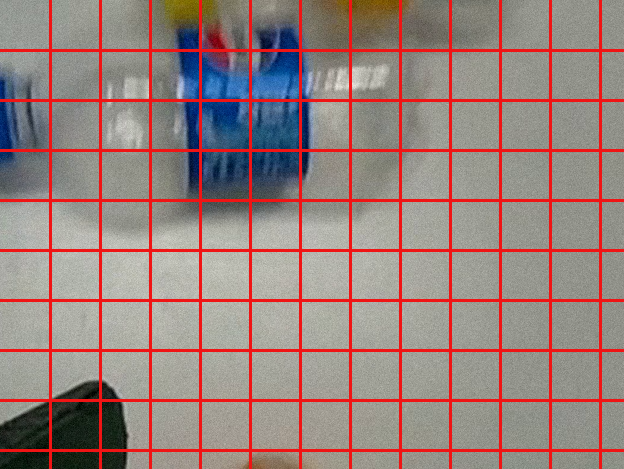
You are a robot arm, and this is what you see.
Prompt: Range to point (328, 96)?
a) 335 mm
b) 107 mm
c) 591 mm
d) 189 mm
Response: a

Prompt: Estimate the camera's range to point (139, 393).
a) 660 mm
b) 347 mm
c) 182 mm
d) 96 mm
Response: b

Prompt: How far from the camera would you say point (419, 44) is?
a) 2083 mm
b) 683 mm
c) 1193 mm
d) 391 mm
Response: d

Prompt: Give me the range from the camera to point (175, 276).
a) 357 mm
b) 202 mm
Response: a

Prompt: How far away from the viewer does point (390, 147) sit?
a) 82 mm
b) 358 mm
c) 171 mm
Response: b

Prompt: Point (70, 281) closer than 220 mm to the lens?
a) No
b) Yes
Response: a

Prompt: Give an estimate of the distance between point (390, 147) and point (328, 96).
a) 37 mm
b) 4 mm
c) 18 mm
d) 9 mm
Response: a

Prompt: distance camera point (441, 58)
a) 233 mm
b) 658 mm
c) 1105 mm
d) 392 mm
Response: d

